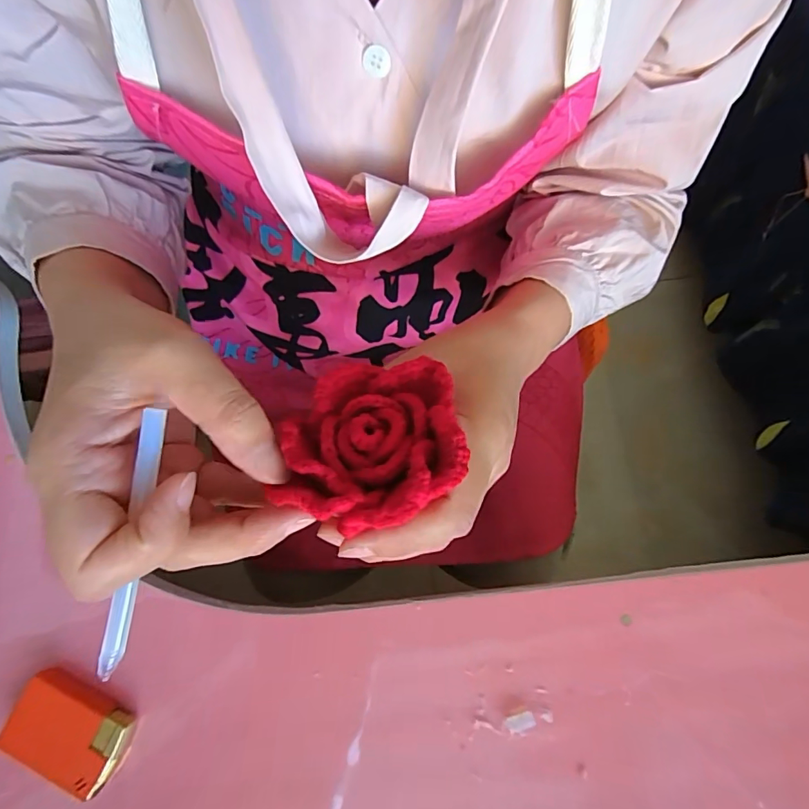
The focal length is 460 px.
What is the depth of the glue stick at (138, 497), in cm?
15.6
